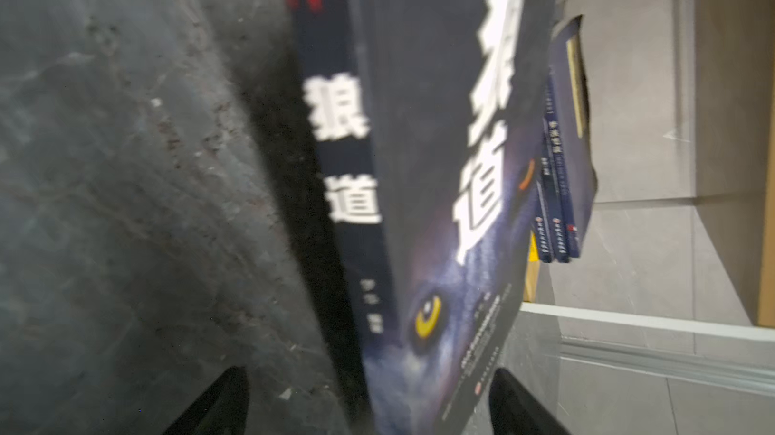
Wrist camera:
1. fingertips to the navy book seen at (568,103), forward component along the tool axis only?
0.220 meters
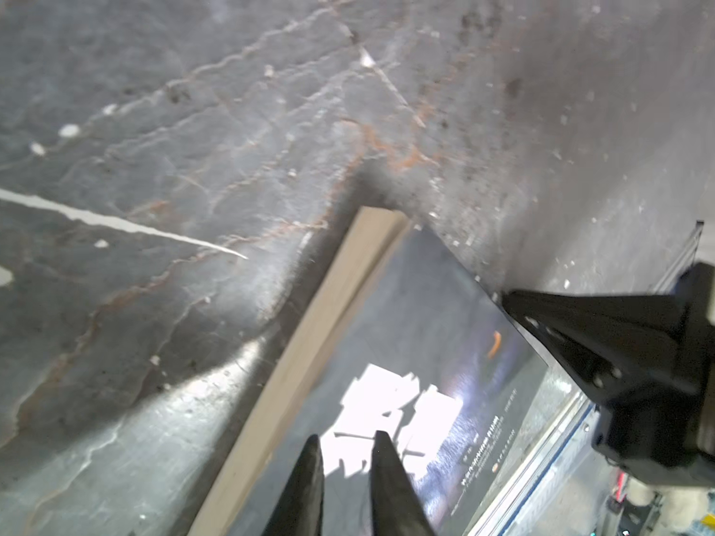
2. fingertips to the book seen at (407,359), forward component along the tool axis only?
0.061 meters
